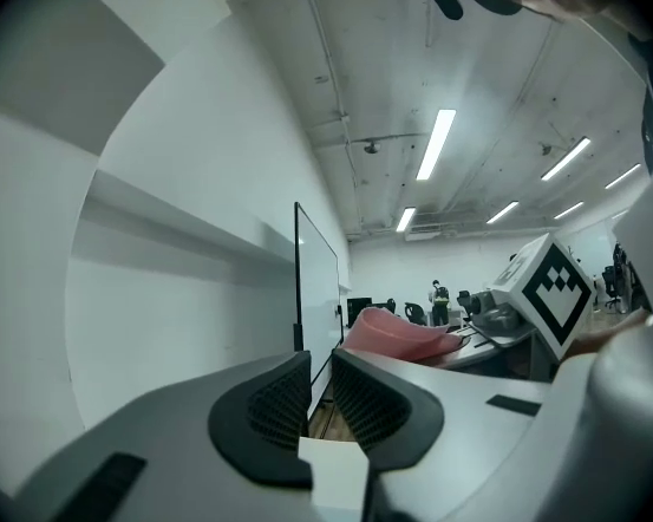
### Is pixel (327, 312) nearer the camera than the pink cloth at (397, 337) is?
no

### Length of the straight line joining the pink cloth at (397, 337) and pixel (171, 266)? Give it in millimetres.
about 636 mm

### quick q: pixel (171, 266) farther from cam than pixel (222, 291)?
no

### How distant is pixel (327, 312) from pixel (222, 291)? Give it in millimetres.
about 762 mm

### From the camera's viewpoint, is pixel (426, 334) closer in than pixel (389, 382)?
no

